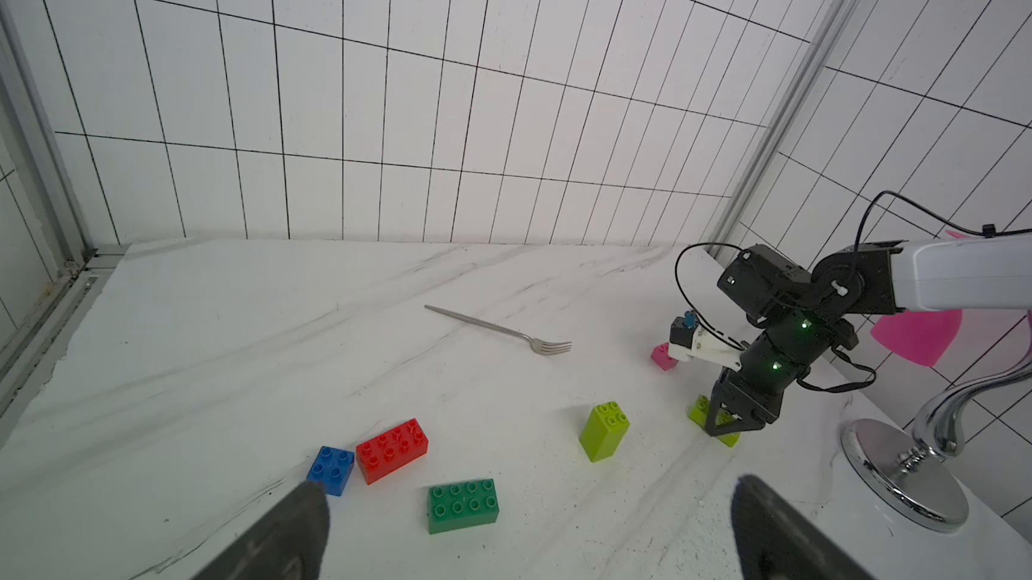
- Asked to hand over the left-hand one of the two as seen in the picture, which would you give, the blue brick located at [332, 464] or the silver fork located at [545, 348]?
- the blue brick
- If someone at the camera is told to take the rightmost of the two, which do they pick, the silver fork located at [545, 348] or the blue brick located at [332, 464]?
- the silver fork
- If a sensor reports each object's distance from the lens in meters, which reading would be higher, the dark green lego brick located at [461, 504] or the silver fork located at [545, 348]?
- the silver fork
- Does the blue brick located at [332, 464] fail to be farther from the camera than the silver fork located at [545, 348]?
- yes
